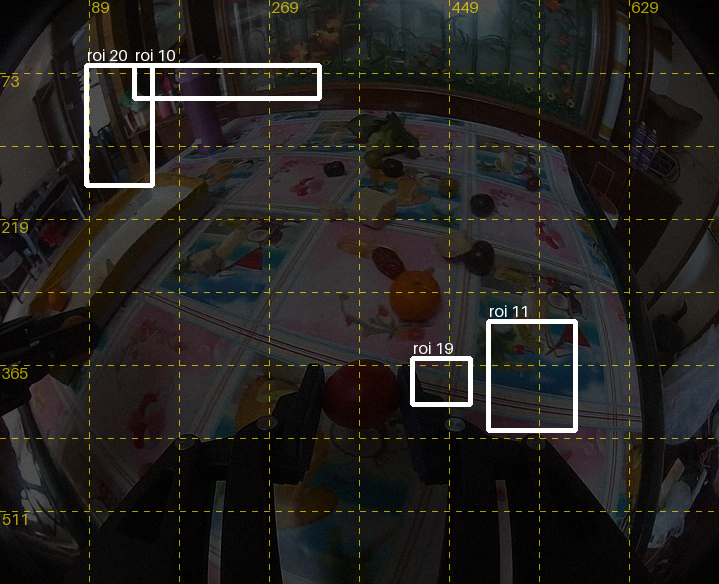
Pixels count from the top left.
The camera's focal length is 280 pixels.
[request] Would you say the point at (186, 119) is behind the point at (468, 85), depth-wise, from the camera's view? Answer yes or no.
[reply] Yes
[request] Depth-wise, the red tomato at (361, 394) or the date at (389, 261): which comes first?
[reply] The red tomato
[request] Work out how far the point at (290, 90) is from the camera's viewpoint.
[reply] 1033 millimeters
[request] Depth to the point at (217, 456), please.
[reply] 66 millimeters
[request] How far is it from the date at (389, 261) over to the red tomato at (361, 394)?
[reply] 129 millimeters
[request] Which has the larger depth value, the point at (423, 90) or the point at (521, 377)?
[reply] The point at (423, 90)
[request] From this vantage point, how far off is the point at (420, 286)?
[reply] 178 millimeters
